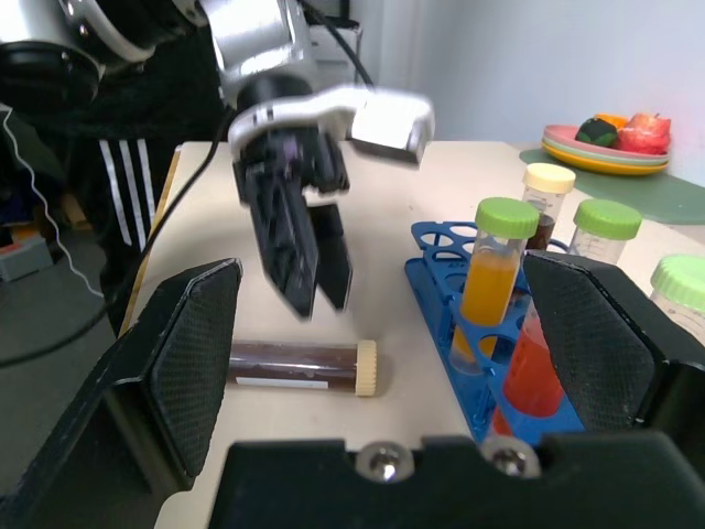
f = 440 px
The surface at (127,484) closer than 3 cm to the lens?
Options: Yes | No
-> No
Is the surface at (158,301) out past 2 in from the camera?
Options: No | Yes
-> Yes
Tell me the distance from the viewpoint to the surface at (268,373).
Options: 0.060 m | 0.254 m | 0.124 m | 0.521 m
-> 0.254 m
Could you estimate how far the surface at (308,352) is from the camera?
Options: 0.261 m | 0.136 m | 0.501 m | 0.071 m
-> 0.261 m
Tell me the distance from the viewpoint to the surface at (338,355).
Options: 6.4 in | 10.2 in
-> 10.2 in
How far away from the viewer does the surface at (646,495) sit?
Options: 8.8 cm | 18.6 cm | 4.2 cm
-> 4.2 cm
